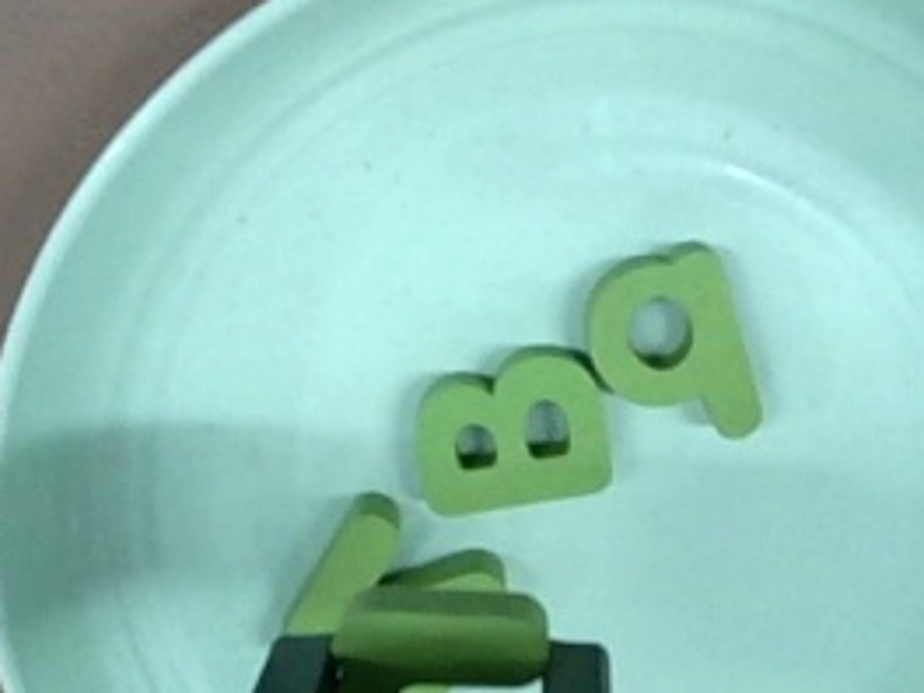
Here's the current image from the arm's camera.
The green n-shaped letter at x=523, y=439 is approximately 3.0 centimetres in width.
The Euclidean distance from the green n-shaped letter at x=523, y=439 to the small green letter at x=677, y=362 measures 2.8 centimetres.
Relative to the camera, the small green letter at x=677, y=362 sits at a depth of 21.7 centimetres.
